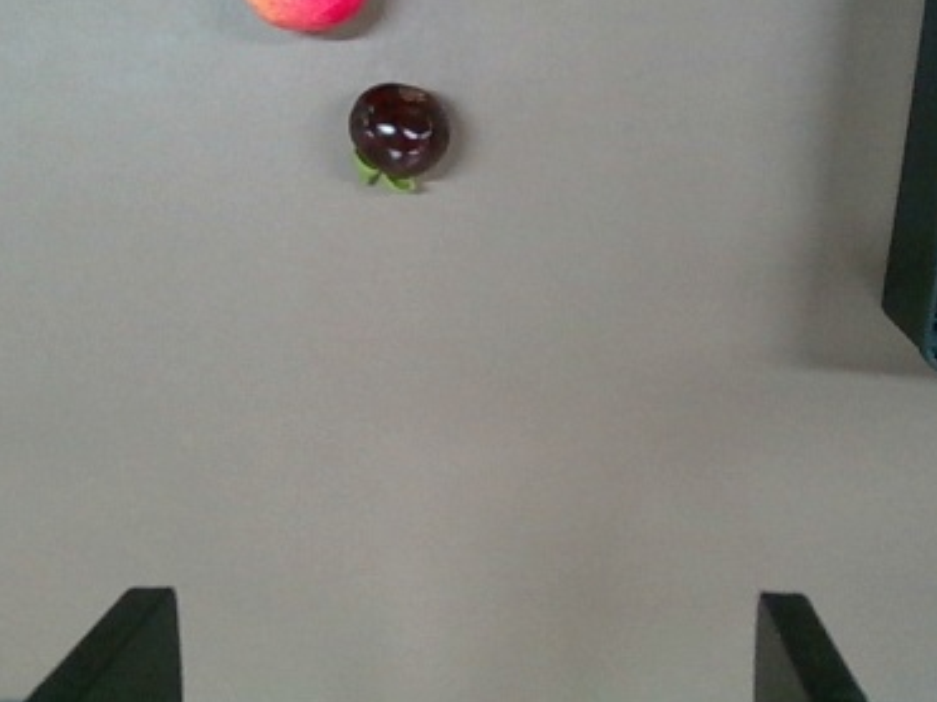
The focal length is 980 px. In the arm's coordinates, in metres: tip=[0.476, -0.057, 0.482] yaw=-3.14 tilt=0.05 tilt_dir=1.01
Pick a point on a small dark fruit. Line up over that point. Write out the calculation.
Small dark fruit: at (400, 130)
Going straight down, the gripper lands at: (533, 271)
Offset right in the picture ≈ -0.076 m
Offset up in the picture ≈ 0.094 m
Picture right, in the arm's axes = (cos(yaw), sin(yaw)) = (cos(-3.14), sin(-3.14)) = (-1.000, -0.002)
Picture up, in the arm's axes = (-sin(yaw), cos(yaw)) = (0.002, -1.000)
Move = offset right × picture right + offset up × picture up = -0.076 × (-1.000, -0.002) + 0.094 × (0.002, -1.000) = (0.076, -0.094) m
Goal = tip + move = (0.476, -0.057) + (0.076, -0.094) = (0.552, -0.151) m
Length of the move = √(0.076² + (-0.094)²) = 0.121 m
Already lined up (within 0.02 m)? 0.121 ≥ 0.02, so no
